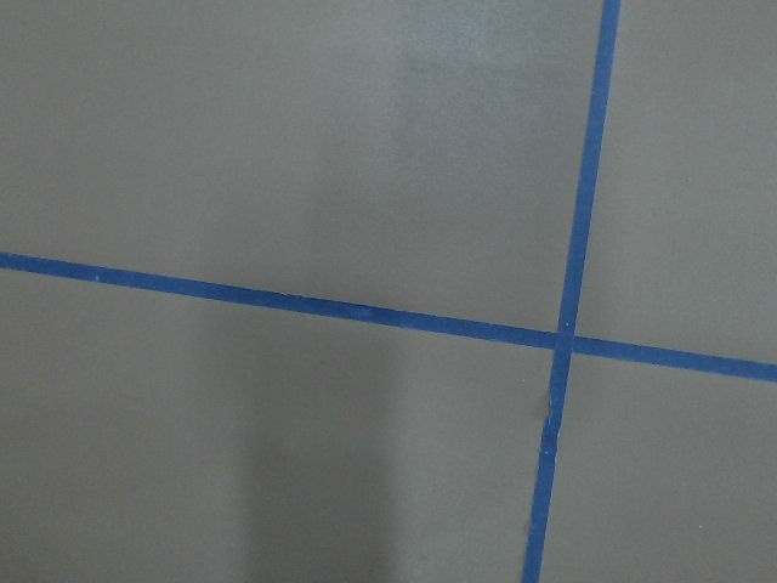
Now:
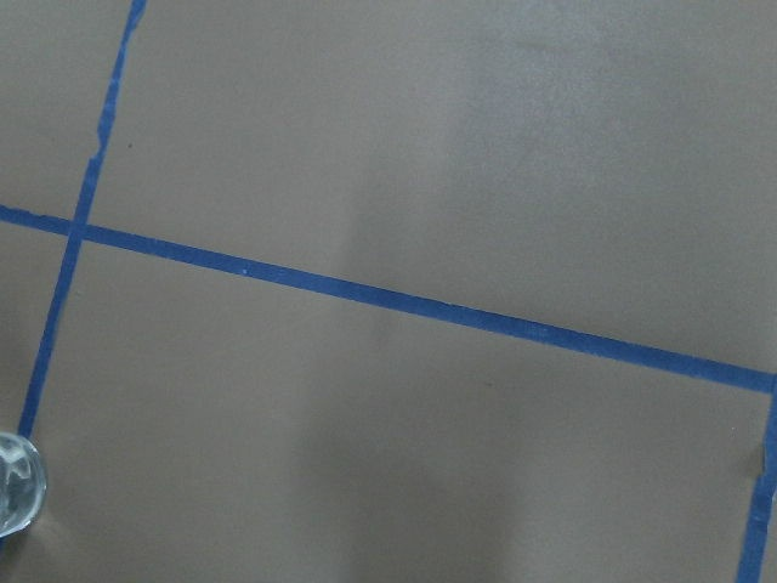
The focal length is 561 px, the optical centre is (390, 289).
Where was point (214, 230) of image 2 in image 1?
[65, 241]
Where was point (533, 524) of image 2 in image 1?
[368, 477]
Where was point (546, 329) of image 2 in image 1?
[369, 310]
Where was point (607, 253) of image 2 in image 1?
[416, 240]
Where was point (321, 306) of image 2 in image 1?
[171, 305]
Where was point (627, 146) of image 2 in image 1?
[428, 145]
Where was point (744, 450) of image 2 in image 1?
[534, 397]
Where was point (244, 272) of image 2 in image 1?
[97, 279]
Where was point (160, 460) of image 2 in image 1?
[34, 458]
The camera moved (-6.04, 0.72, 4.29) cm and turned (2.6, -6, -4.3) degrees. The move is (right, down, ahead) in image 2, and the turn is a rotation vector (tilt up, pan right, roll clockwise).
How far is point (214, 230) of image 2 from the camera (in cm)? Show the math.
Match in image 1: (65, 241)
Lens distortion: small
With the camera's turn undone = (65, 241) rotated by (-2.6, 6, 4.3) degrees = (143, 248)
Disparity in x = 143 - 214 = -71 px
Pixels from centre = 143 - 390 = -247 px
Depth = (focal length * move right - pixels from centre * move ahead) / disparity = (561 * (-6.04) - (-247) * 4.29) / (-71) = (-3388.44 - (-1059.63)) / (-71) = -2328.81 / (-71) = 32.8 cm
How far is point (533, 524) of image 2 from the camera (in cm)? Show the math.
Match in image 1: (368, 477)
Lens distortion: small
With the camera's turn undone = (368, 477) rotated by (-2.6, 6, 4.3) degrees = (412, 506)
Disparity in x = 412 - 533 = -121 px
Pixels from centre = 412 - 390 = 22 px
Depth = (focal length * move right - pixels from centre * move ahead) / disparity = (561 * (-6.04) - 22 * 4.29) / (-121) = (-3388.44 - 94.38) / (-121) = -3482.82 / (-121) = 28.8 cm
